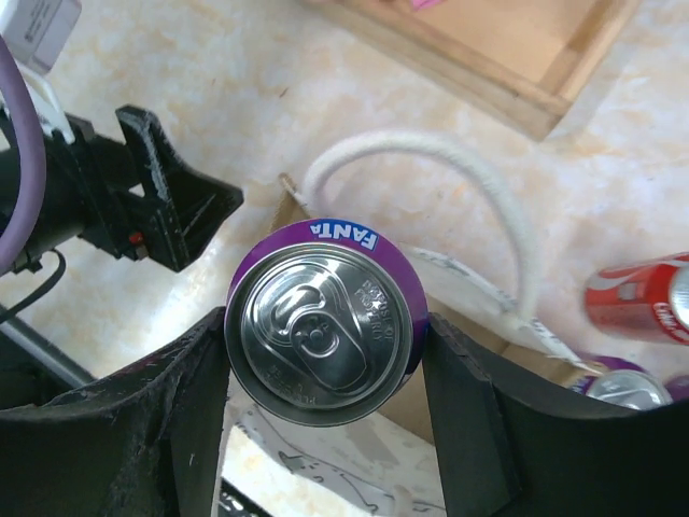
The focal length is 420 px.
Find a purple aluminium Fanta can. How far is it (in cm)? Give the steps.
Pixel: (326, 317)
Edges: (308, 425), (342, 221)
Span in the image = √((342 − 308)² + (425 − 221)²) = 207 px
Physical span ≈ 6.2 cm
Distance from the camera = focal length × physical span ÷ span in the image = 420 × 6.2 ÷ 207 = 12.6 cm
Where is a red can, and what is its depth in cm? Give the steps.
Pixel: (637, 301)
Edges: (636, 264), (636, 338)
Span in the image = 338 − 264 = 74 px
Physical span ≈ 5.7 cm
Distance from the camera = focal length × physical span ÷ span in the image = 420 × 5.7 ÷ 74 = 32.4 cm
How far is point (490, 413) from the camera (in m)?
0.08
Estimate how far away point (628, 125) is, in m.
0.40
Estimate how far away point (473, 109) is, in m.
0.42
